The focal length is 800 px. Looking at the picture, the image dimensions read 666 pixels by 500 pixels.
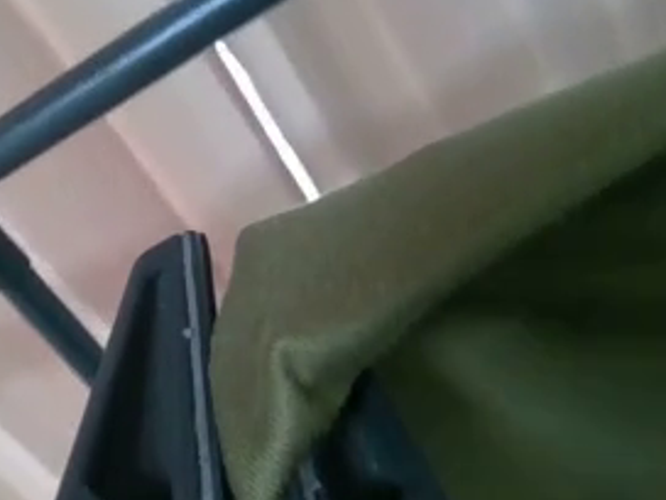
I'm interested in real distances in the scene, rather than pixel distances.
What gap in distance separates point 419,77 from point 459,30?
1.51 inches

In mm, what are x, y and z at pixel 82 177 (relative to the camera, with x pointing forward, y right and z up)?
(577, -188, 56)

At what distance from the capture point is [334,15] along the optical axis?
550mm

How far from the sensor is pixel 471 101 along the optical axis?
0.602m

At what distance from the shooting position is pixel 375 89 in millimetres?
584

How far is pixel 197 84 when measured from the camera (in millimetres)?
548

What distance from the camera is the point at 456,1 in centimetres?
55.8

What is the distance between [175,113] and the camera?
551mm

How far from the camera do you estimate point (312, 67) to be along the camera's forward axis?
0.566 metres

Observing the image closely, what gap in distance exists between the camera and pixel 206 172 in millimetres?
583

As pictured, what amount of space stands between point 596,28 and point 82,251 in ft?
1.318

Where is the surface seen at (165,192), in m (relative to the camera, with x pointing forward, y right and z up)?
(0.585, -0.126, 0.044)

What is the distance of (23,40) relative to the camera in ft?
1.663

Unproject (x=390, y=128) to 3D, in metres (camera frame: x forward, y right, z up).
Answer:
(0.604, 0.037, 0.088)
